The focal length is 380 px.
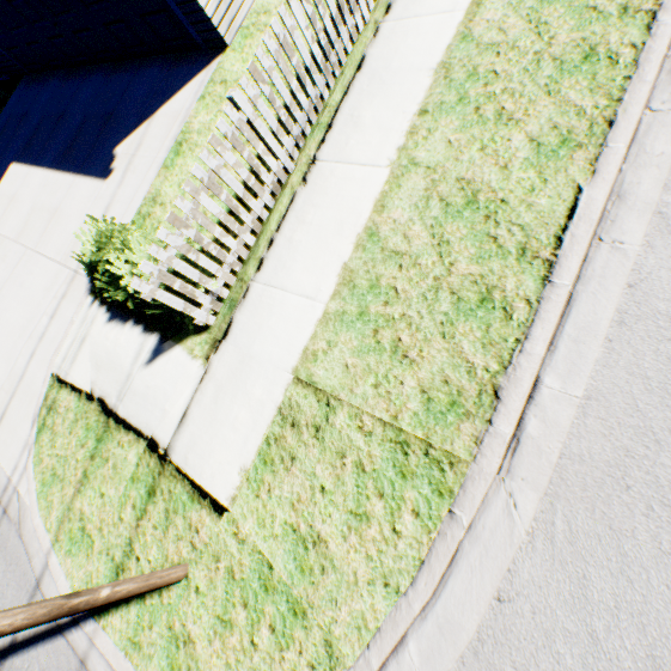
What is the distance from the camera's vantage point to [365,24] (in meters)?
5.51

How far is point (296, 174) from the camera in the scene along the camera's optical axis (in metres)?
5.05

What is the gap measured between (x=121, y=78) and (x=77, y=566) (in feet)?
32.3

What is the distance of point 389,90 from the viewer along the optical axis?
4830mm

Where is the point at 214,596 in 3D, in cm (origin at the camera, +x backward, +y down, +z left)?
(-369, 254, 119)

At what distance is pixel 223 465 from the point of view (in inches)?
162

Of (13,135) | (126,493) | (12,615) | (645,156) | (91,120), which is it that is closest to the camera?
(12,615)

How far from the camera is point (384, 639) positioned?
119 inches

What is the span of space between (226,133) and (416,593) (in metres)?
4.78

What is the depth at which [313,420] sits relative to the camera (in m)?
3.84

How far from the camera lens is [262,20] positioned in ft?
22.3

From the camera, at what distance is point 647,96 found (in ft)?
11.9

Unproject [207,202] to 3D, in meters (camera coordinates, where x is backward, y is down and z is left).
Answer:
(-4.25, -1.50, 1.46)

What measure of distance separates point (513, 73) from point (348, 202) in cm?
215

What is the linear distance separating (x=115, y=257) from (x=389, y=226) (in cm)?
389

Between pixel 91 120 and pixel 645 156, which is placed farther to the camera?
pixel 91 120

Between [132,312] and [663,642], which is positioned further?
[132,312]

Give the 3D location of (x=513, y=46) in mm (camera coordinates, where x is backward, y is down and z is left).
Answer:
(-4254, -3149, -1924)

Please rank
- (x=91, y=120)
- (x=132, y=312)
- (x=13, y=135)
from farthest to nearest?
(x=13, y=135), (x=91, y=120), (x=132, y=312)

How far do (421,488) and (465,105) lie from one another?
400cm

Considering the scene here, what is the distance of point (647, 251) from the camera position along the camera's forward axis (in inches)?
127

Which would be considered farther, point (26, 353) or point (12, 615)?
point (26, 353)

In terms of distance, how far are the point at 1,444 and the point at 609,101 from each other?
30.4ft
